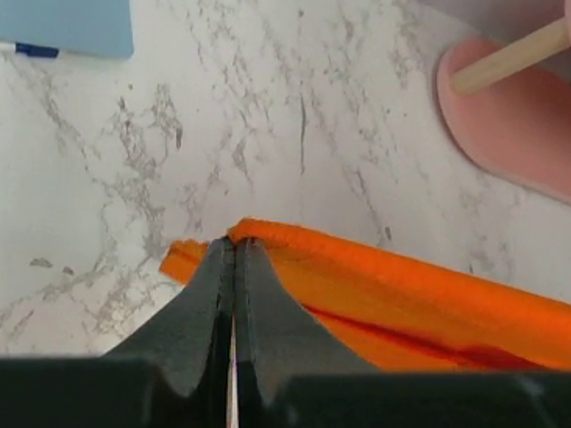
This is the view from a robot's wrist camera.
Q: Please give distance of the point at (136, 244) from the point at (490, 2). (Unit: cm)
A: 57.4 cm
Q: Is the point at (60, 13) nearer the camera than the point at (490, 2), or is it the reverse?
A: the point at (60, 13)
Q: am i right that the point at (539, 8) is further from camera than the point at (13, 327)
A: yes
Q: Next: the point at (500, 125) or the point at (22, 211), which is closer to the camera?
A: the point at (22, 211)
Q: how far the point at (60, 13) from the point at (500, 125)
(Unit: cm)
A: 53.7 cm
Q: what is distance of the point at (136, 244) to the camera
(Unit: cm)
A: 49.1 cm
